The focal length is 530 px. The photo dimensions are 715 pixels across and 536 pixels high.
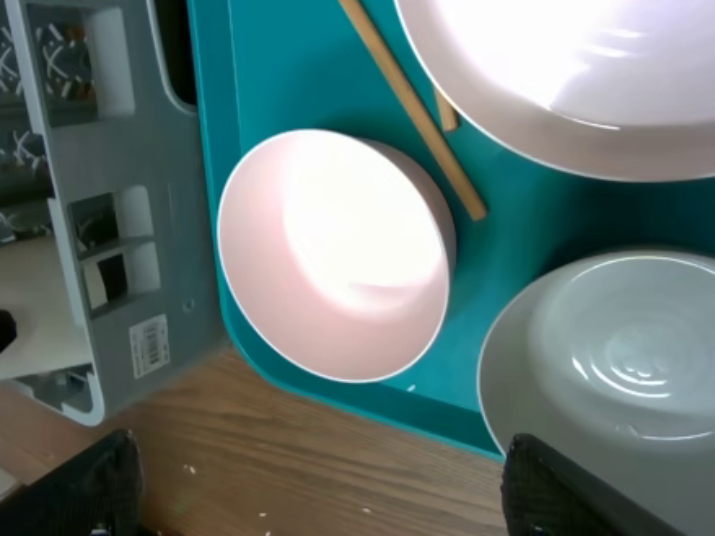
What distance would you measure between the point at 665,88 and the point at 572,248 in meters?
0.07

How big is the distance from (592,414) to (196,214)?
9.00 inches

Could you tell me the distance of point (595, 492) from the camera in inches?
2.85

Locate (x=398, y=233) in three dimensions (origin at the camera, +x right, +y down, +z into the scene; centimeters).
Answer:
(2.0, -1.7, 26.2)

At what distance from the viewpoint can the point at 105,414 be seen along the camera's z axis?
277 millimetres

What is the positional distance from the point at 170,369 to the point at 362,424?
12.2 centimetres

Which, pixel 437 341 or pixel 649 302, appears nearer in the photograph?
pixel 649 302

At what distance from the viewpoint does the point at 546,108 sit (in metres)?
0.21

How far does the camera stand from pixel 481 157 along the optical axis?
9.31 inches

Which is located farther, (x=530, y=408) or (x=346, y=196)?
(x=346, y=196)

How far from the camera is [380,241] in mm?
269

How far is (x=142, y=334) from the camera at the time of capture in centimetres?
28.5

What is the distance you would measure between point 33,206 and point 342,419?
0.22 meters

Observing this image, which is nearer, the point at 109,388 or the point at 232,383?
the point at 109,388

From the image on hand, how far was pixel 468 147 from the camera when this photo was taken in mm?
238

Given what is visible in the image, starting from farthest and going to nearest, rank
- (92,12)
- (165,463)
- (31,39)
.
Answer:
(165,463)
(92,12)
(31,39)

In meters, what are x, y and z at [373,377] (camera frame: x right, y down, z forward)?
(0.007, 0.049, 0.239)

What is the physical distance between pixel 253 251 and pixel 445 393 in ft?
0.42

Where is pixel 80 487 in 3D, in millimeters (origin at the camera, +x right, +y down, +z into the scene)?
(-38, 31, 70)

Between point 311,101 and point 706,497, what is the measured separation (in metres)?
0.24

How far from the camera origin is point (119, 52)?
243 mm

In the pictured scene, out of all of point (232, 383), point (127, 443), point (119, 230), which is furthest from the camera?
point (232, 383)

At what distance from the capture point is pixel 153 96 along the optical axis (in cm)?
26.1
